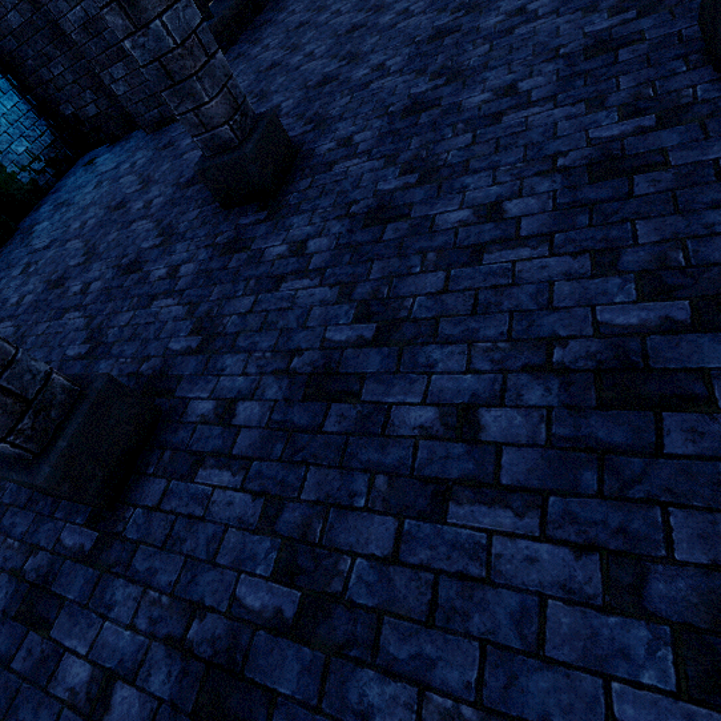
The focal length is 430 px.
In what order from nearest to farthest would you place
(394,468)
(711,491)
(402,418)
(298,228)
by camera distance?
(711,491) < (394,468) < (402,418) < (298,228)

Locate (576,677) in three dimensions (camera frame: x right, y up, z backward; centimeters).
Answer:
(68, -100, -135)

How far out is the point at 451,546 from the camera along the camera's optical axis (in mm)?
1716

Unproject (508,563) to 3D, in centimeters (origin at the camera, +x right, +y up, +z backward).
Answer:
(55, -76, -160)

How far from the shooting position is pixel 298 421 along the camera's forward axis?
94.7 inches

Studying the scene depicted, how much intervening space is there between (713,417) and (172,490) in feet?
8.66

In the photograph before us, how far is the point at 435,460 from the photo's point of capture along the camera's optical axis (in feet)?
6.40

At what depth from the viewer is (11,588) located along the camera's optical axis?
2.54 meters

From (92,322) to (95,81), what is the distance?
624 centimetres

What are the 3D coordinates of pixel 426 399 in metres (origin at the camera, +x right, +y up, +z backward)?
(0.33, -0.20, -2.16)

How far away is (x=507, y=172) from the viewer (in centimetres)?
294

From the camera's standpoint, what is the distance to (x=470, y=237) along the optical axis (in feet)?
8.92

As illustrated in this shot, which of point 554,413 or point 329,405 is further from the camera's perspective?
point 329,405

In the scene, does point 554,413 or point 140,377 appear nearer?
point 554,413

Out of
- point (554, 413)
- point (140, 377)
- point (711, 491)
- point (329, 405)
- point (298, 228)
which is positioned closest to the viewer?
point (711, 491)

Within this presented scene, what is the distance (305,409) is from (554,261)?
1.59 m

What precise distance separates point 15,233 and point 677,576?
10.3m

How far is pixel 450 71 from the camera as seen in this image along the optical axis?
4.18 meters

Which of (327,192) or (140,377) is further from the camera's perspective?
(327,192)

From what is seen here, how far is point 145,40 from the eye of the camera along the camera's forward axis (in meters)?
3.28

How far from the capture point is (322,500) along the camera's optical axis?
2056 mm

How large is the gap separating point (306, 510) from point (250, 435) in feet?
2.11

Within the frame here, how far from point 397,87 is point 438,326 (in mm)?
3350
